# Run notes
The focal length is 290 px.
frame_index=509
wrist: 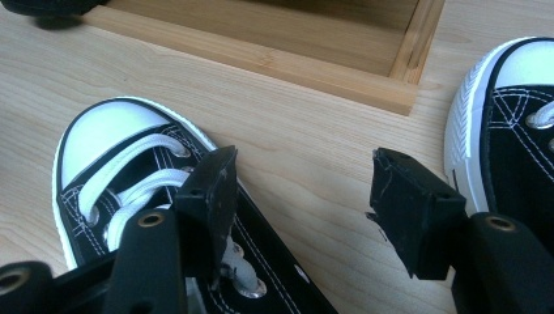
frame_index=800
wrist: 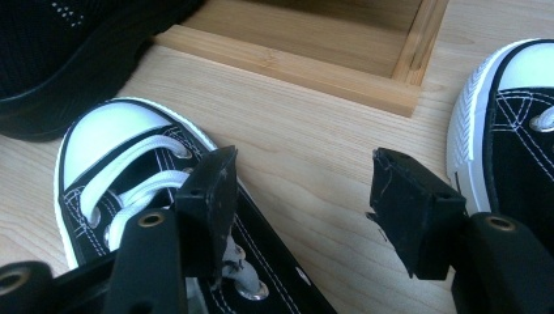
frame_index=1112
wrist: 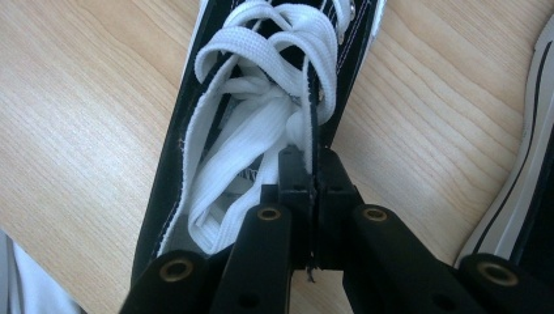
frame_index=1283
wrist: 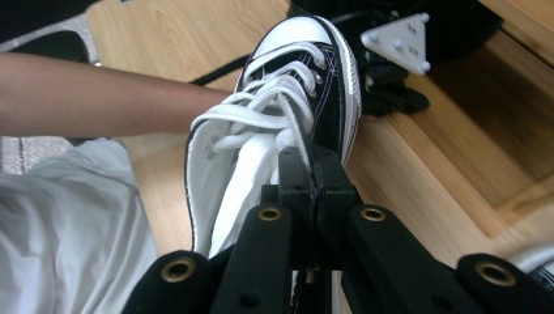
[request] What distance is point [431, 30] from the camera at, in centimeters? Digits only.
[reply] 33.8
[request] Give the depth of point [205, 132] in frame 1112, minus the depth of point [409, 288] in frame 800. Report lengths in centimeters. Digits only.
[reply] -2.3
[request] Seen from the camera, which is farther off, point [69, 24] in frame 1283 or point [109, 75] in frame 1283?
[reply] point [69, 24] in frame 1283
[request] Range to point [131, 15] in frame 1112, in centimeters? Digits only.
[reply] 16.4
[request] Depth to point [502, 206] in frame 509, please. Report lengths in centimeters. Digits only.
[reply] 12.0
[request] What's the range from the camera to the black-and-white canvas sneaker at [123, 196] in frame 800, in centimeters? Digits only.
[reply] 12.6
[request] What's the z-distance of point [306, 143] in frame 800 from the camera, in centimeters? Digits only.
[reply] 18.6
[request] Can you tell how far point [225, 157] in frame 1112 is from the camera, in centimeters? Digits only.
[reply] 11.9
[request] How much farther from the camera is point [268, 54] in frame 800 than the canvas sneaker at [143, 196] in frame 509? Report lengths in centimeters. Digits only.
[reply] 9.9
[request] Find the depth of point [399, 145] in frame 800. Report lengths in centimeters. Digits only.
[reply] 17.9
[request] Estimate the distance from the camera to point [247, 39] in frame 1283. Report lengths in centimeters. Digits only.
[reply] 43.9
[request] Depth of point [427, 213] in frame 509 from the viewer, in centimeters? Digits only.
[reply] 7.0
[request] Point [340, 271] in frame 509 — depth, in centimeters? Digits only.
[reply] 14.3
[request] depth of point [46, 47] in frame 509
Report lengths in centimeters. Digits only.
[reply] 26.6
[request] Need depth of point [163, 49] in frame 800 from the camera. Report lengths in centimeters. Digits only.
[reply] 25.0
